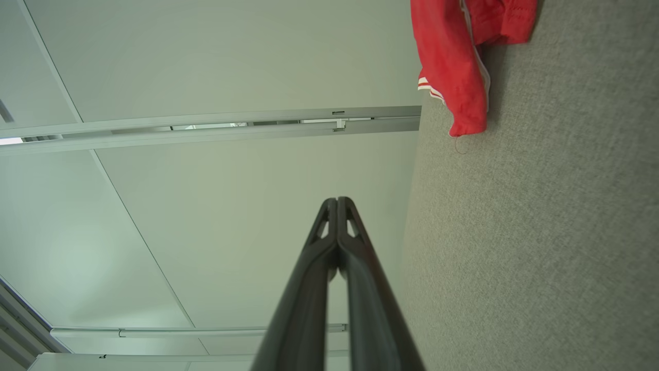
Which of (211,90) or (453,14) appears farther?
(211,90)

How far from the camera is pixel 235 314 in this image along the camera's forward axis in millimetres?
756

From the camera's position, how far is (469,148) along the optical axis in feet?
0.709

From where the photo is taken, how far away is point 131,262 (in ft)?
2.091

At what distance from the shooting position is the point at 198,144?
50.6cm

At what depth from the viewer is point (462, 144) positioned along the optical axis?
0.225 meters

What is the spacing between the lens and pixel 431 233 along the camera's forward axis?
11.97 inches

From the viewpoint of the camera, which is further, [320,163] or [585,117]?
[320,163]

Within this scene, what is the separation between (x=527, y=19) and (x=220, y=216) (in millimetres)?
603

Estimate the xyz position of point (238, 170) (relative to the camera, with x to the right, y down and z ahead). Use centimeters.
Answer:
(-18.9, -2.7, 52.4)

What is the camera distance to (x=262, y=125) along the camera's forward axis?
50.6 cm

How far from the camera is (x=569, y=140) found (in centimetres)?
13.1

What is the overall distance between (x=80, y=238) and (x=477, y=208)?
2.755 ft

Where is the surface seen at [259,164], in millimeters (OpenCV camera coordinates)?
(-144, -41, 519)

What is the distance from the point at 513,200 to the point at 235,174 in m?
0.482

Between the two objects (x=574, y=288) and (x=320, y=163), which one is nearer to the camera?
(x=574, y=288)

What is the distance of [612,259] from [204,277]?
77.3cm

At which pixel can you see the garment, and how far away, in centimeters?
(453, 61), 17.5 centimeters
